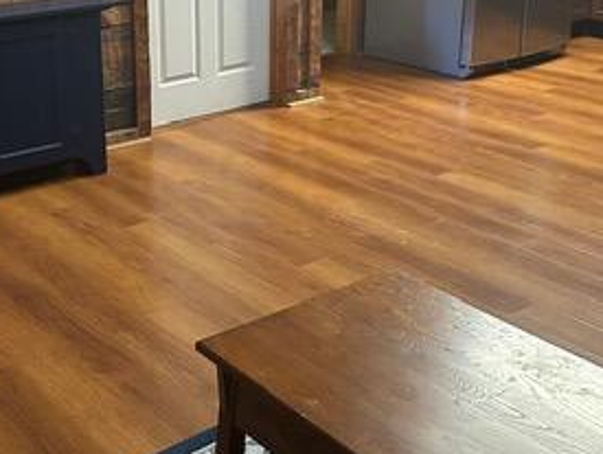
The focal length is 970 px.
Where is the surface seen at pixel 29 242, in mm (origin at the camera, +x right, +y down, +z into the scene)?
(-958, 57, 3349)

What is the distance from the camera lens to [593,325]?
2971 mm

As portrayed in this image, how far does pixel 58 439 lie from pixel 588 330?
1546mm

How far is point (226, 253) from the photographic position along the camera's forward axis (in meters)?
3.34

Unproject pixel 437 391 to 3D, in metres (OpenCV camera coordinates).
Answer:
(0.22, 0.26, 1.64)

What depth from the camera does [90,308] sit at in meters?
2.93

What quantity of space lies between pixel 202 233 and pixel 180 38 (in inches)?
57.0

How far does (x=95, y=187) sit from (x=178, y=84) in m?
0.97

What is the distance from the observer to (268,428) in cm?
167

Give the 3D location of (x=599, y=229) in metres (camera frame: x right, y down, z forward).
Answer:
(1.05, 0.00, 3.62)

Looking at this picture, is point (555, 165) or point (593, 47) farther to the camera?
point (593, 47)

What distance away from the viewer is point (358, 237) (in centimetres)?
349

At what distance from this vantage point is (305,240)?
3462 mm

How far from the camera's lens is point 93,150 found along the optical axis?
393 centimetres

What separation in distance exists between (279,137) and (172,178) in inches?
29.2

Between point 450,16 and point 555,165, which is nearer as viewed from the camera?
point 555,165

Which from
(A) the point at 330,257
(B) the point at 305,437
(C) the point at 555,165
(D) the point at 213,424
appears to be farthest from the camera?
(C) the point at 555,165

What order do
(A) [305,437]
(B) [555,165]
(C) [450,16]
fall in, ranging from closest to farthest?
(A) [305,437] → (B) [555,165] → (C) [450,16]

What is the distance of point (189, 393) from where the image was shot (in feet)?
8.31

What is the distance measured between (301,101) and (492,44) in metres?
1.22

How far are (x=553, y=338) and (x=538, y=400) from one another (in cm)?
130

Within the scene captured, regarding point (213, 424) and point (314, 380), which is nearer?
point (314, 380)

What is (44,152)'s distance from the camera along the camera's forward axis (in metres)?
3.76
